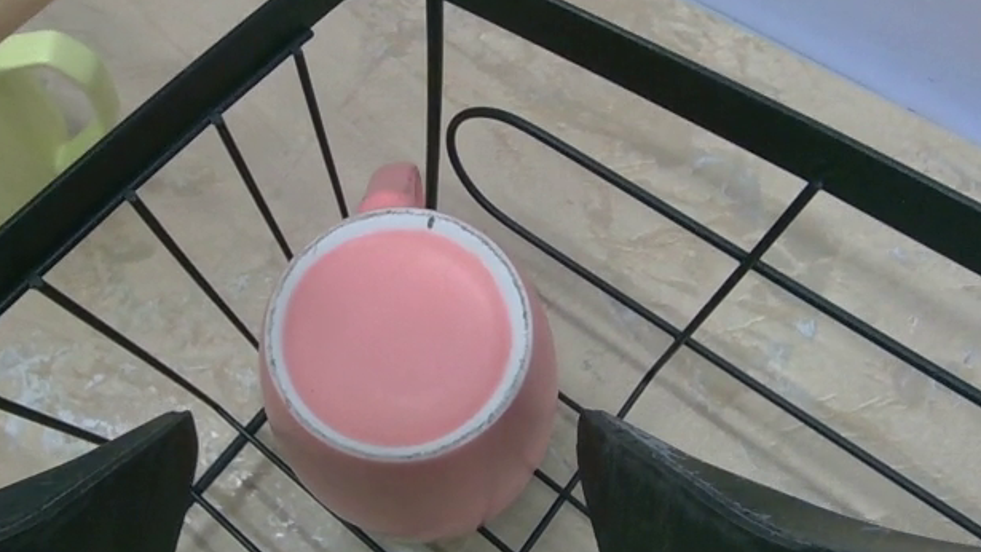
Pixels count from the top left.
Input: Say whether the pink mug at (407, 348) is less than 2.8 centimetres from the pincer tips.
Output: Yes
